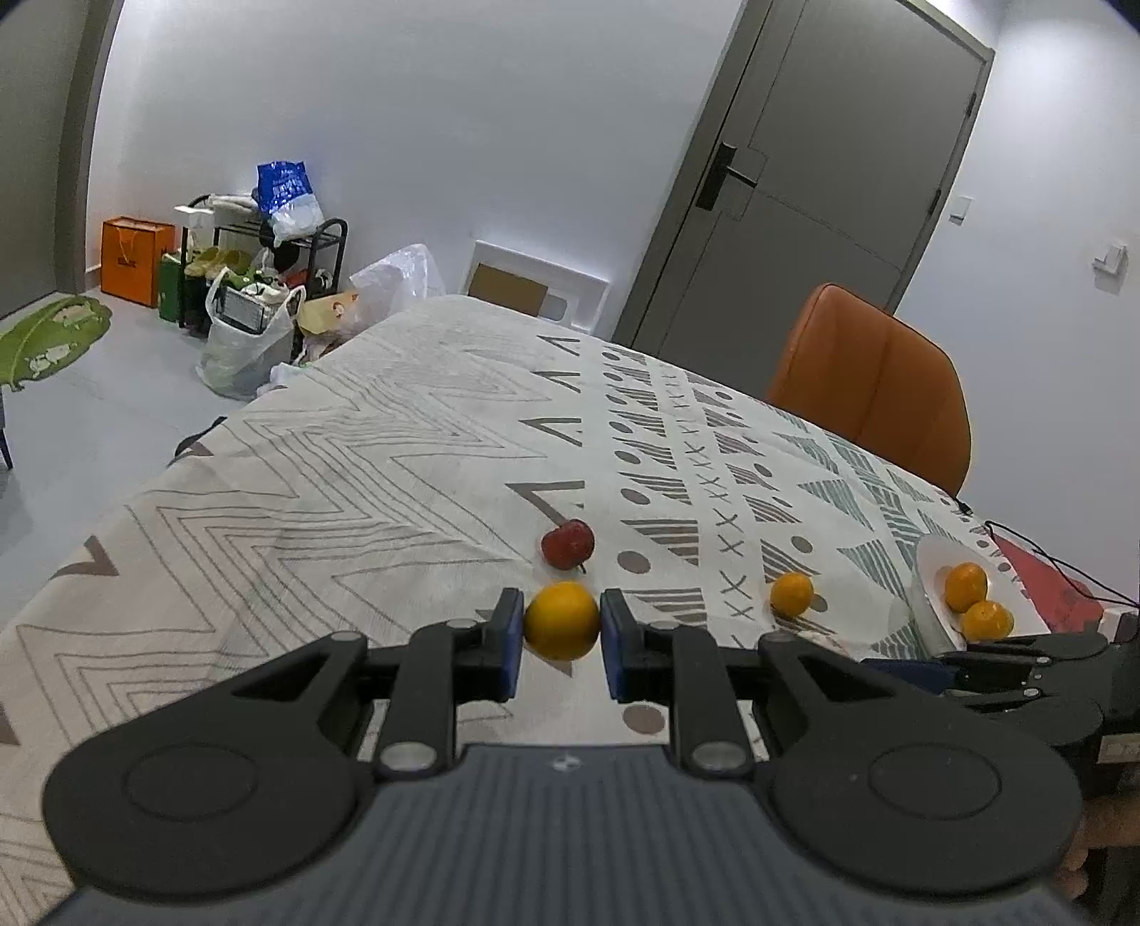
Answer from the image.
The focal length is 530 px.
If the robot picked up the red fruit at column 568, row 545, which horizontal direction would it need to carry it to reach the rack at column 334, row 229? left
If the robot picked up the rack at column 334, row 229, which way would it have to carry it in the image to reach the small orange fruit at column 963, row 590, down or up? down
Regarding the picture, is the red fruit at column 568, row 545 down or up from the rack at column 334, row 229? down
